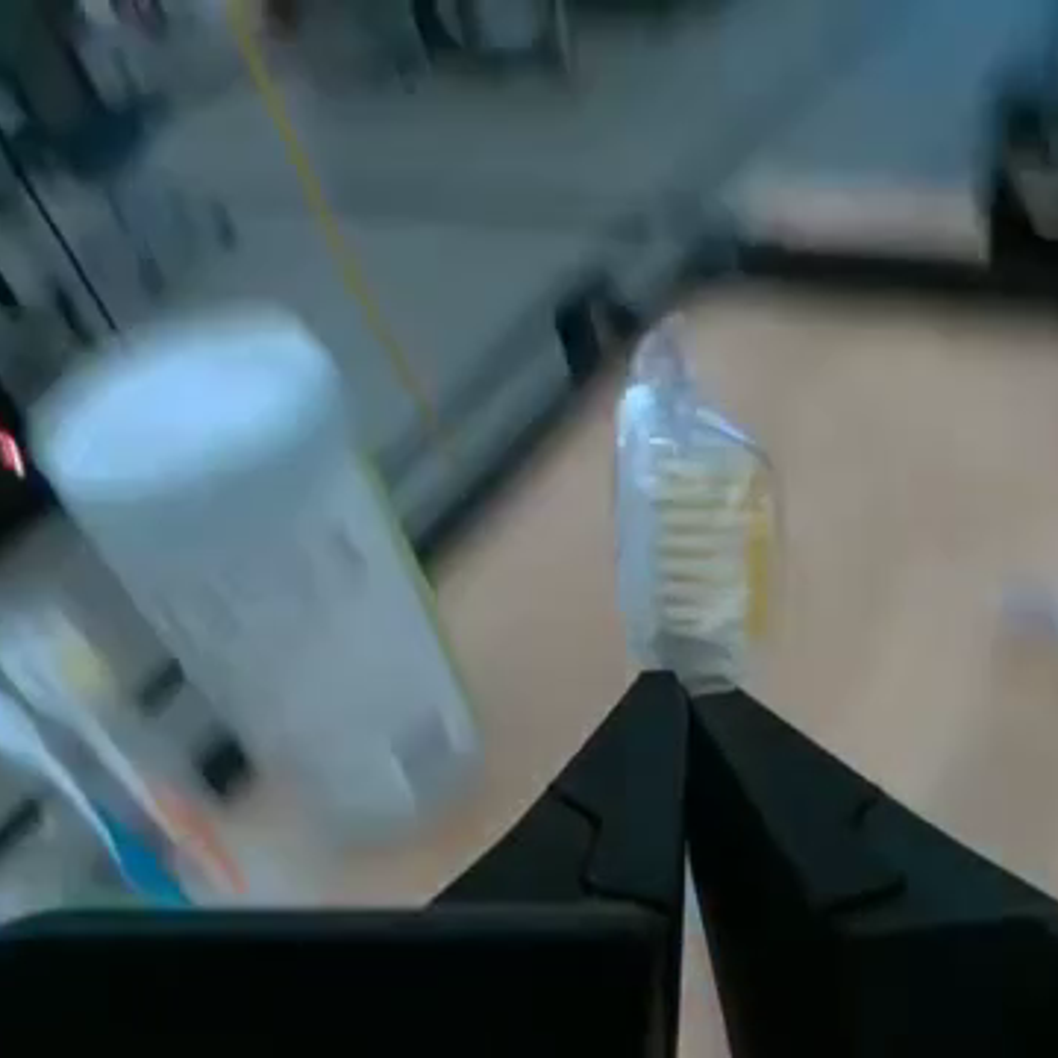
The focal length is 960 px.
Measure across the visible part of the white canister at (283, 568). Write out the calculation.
Actual size ~ 9.1 cm
Endpoints: (173, 648), (383, 497)
Size in pixels = sqrt((383 - 173)**2 + (648 - 497)**2) = 259 px
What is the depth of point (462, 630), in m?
0.522
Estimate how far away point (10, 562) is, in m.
2.199
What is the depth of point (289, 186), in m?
3.758
